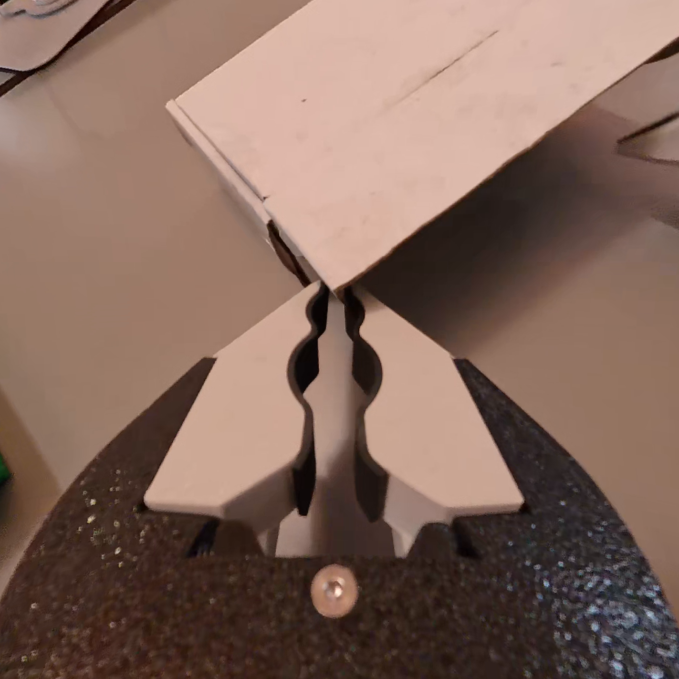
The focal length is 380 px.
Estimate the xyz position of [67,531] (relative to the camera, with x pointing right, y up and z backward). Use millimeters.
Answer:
(-42, -30, -61)

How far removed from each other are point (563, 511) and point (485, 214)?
0.486 ft

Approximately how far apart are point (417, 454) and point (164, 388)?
152 mm

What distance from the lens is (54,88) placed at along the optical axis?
0.329 m

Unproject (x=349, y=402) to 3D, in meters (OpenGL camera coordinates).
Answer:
(0.004, -0.026, -0.163)

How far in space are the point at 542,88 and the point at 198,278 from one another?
17.3 centimetres

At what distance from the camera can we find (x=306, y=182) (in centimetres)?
12.8

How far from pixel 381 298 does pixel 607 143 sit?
0.423ft

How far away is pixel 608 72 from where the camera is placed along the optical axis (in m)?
0.112

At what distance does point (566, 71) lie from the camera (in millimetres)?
117

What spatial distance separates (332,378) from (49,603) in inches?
4.84

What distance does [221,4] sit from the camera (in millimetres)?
313

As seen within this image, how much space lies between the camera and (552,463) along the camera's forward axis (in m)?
0.073

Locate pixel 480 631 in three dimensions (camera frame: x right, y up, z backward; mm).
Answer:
(17, -35, -48)

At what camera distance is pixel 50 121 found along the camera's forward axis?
30.8cm

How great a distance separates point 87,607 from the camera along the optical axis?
0.173 feet

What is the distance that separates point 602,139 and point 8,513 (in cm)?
33.1

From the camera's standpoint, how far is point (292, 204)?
0.125m
